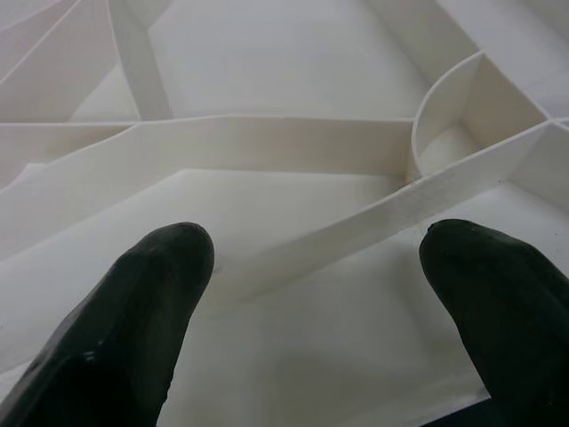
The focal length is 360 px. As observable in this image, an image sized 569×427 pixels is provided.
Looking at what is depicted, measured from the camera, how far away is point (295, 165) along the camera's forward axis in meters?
0.14

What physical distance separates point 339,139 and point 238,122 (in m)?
0.04

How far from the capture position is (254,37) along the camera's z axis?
0.18 meters

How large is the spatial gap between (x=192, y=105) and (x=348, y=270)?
11.1 centimetres

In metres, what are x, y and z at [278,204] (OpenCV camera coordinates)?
(-0.004, -0.004, 0.137)

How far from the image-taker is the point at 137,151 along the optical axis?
139 millimetres

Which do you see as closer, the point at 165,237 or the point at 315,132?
the point at 165,237

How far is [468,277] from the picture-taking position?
78 mm

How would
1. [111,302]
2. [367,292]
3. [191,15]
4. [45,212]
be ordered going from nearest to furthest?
[111,302], [367,292], [45,212], [191,15]

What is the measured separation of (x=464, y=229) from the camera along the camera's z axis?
0.09 m

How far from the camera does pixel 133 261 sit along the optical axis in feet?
0.23

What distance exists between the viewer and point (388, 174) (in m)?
0.13

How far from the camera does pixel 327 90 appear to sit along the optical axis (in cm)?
15.9

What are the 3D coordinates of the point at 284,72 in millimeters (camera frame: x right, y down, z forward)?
(-3, -67, 168)

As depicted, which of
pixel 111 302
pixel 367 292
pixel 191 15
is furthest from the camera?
pixel 191 15

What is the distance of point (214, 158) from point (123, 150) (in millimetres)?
35

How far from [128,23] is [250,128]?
11.8cm

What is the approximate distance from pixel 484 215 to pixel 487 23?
0.297ft

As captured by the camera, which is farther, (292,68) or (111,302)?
(292,68)

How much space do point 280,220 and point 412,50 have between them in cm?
9.5

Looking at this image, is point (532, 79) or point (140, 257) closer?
point (140, 257)

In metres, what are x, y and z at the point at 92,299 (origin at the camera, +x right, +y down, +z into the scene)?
(-0.034, 0.014, 0.062)

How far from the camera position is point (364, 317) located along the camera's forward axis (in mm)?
109
